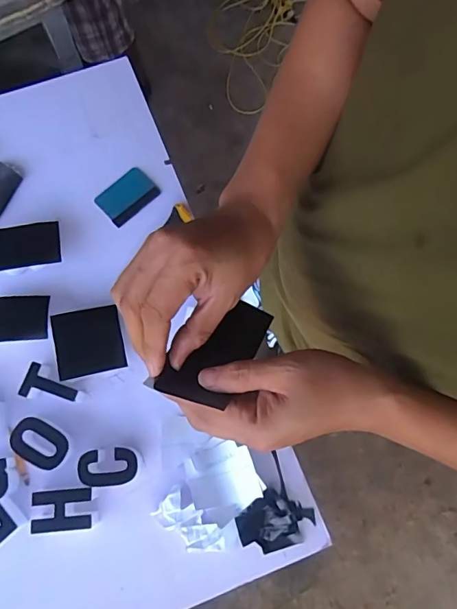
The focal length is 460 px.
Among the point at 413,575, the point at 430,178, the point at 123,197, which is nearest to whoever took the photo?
the point at 430,178

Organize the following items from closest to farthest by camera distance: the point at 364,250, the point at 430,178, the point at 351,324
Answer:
the point at 430,178 < the point at 364,250 < the point at 351,324

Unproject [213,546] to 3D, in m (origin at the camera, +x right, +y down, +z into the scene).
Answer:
(-0.022, 0.339, 0.643)

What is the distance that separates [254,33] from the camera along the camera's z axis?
5.909 feet

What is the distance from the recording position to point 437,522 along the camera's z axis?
52.11 inches

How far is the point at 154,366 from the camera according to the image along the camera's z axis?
32.5 cm

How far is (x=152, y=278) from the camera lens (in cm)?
31.9

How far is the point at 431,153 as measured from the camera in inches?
10.72

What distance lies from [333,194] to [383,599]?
4.340ft

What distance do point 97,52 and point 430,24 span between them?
4.316 feet

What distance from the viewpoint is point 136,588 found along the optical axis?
2.126 feet

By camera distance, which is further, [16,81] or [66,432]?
[16,81]

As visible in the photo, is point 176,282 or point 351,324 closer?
point 176,282

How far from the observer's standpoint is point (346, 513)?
1338mm

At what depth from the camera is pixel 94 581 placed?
65.5 cm

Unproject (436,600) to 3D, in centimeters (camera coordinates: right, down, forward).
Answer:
(57.6, 82.1, 127.2)

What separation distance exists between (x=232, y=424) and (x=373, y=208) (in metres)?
0.181

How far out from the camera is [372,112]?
0.313 m

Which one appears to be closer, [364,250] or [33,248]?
[364,250]

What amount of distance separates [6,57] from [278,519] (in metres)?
1.433

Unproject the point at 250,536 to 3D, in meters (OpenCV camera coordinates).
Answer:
(0.031, 0.327, 0.645)

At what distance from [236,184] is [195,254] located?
3.92 inches

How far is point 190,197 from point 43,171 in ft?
2.786
